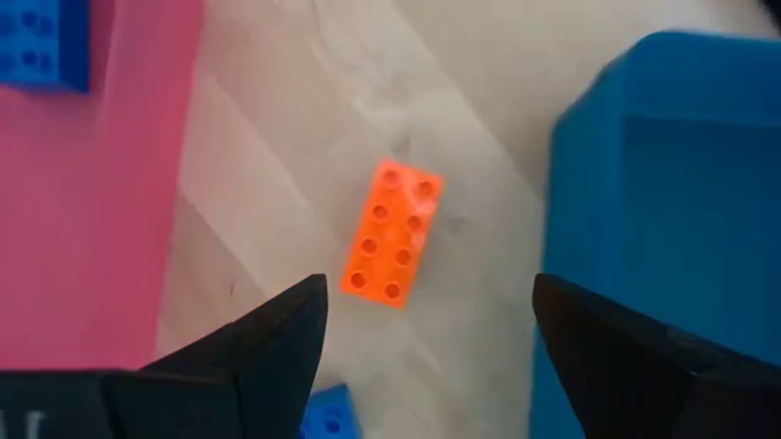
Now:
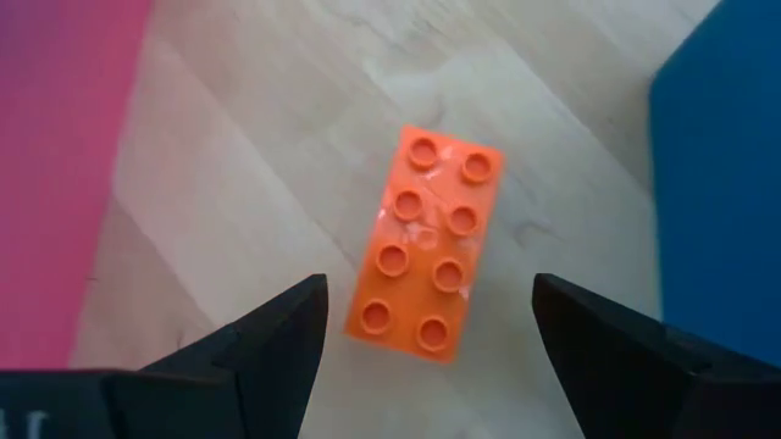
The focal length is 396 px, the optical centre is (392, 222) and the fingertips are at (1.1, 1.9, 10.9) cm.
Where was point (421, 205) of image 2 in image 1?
[387, 214]
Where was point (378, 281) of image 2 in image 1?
[360, 259]
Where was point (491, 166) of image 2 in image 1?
[433, 190]
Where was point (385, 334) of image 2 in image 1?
[363, 291]
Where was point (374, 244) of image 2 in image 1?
[358, 238]
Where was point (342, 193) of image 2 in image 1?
[339, 196]
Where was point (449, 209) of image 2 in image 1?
[405, 217]
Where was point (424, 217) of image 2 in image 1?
[389, 222]
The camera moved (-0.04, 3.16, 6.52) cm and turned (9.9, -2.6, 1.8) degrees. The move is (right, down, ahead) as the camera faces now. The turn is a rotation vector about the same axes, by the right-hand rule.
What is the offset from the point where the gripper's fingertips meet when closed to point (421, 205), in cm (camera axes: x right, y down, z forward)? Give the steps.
Match in image 1: (387, 214)
Lens distortion: small
Corrected for the turn = (387, 214) rotated by (-9.9, 2.6, -1.8) degrees = (406, 283)
Parallax in y = 283 - 205 = 78 px
Pixels from centre = 283 - 222 = 61 px
Depth = (focal length · move down - pixels from centre · move ahead) / parallax = (396 · 3.16 - 61 · 6.52) / 78 = (1251.36 - 397.72) / 78 = 853.64 / 78 = 10.9 cm
Right of the camera = (x - centre x) · depth / focal length = (421 - 392) · 10.9 / 396 = 0.8 cm
Down from the camera = (y - centre y) · depth / focal length = (205 - 222) · 10.9 / 396 = -0.5 cm
Offset = (right, down, depth) - fingertips = (0.8, -0.5, 10.9) - (1.1, 1.9, 10.9) = (-0.3, -2.4, 0.0) cm
Between the fingers? no
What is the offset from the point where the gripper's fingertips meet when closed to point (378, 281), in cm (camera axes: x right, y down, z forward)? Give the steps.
Match in image 1: (360, 259)
Lens distortion: small
Corrected for the turn = (360, 259) rotated by (-9.9, 2.6, -1.8) degrees = (380, 330)
Parallax in y = 330 - 281 = 49 px
Pixels from centre = 330 - 222 = 108 px
Depth = (focal length · move down - pixels from centre · move ahead) / parallax = (396 · 3.16 - 108 · 6.52) / 49 = (1251.36 - 704.16) / 49 = 547.2 / 49 = 11.2 cm
Right of the camera = (x - centre x) · depth / focal length = (378 - 392) · 11.2 / 396 = -0.4 cm
Down from the camera = (y - centre y) · depth / focal length = (281 - 222) · 11.2 / 396 = 1.7 cm
Offset = (right, down, depth) - fingertips = (-0.4, 1.7, 11.2) - (1.1, 1.9, 10.9) = (-1.5, -0.2, 0.3) cm
Between the fingers? yes
